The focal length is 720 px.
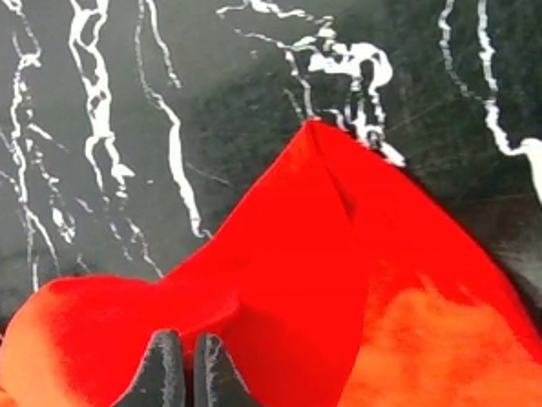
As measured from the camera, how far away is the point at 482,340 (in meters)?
0.230

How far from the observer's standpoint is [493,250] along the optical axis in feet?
0.767

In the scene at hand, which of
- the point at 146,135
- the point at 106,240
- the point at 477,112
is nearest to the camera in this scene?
the point at 477,112

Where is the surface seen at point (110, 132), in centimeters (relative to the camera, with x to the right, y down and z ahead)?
(-7.5, -3.3, 33.0)

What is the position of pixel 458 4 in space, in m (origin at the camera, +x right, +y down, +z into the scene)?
(0.057, -0.060, 0.230)

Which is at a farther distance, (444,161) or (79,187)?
(79,187)

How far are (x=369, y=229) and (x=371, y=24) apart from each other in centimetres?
6.8

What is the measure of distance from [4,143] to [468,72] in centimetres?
25.6

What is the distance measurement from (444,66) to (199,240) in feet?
0.413

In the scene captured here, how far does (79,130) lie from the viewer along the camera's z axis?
0.344 m

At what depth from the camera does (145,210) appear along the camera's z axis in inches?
12.78

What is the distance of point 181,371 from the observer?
0.383 ft

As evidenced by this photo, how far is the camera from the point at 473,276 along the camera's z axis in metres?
0.232

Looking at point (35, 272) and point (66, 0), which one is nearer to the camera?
point (66, 0)

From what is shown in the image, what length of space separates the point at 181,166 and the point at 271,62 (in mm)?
63

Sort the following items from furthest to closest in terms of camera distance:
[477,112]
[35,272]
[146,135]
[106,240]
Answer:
[35,272], [106,240], [146,135], [477,112]

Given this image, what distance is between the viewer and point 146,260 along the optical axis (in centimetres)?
32.8

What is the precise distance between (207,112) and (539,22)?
0.130 metres

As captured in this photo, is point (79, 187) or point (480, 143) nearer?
point (480, 143)

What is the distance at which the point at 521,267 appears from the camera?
0.230 metres

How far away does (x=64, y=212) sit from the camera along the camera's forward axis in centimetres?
35.9

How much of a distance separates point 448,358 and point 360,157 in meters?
0.074

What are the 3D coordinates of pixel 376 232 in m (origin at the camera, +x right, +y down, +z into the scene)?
(0.035, 0.010, 0.247)
